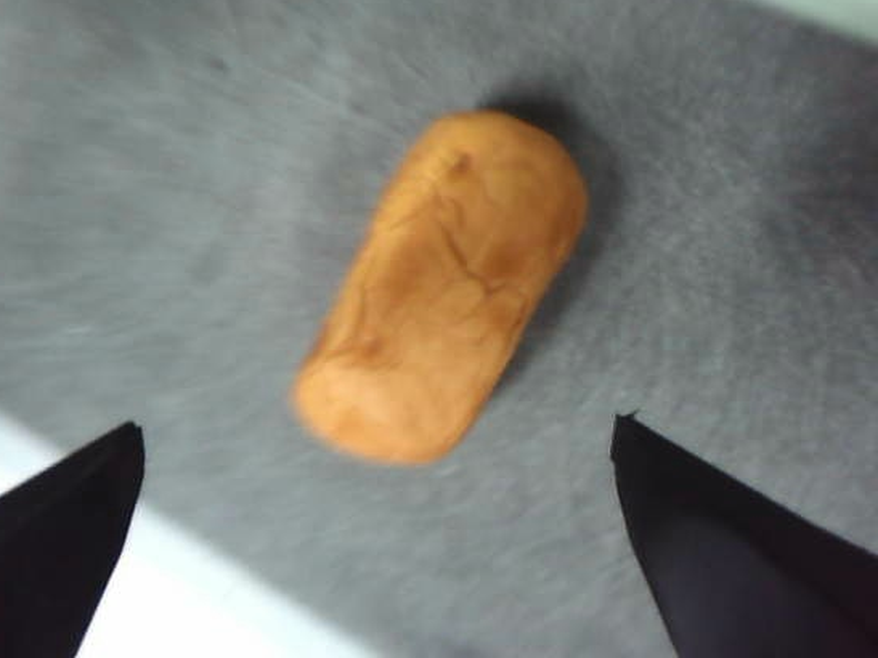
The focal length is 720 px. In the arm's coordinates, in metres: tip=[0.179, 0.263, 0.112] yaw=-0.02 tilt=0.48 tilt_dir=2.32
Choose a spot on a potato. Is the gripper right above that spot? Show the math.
Potato: at (443, 289)
Going straight down, the gripper lands at: (446, 394)
Error right in the image: about 0.000 m
Error up in the image: about 0.024 m
Image right, in the arm's axes = (cos(yaw), sin(yaw)) = (cos(-0.02), sin(-0.02)) = (1.000, -0.020)
Image up, in the arm's axes = (-sin(yaw), cos(yaw)) = (0.020, 1.000)
Move = error right * image right + error up * image up = 0.000 * (1.000, -0.020) + 0.024 * (0.020, 1.000) = (0.000, 0.024) m
Goal = tip + move = (0.179, 0.263) + (0.000, 0.024) = (0.179, 0.287) m
Distance to move = sqrt(0.000^2 + 0.024^2) = 0.024 m
Lined up (within 0.02 m)? 0.024 >= 0.02, so no
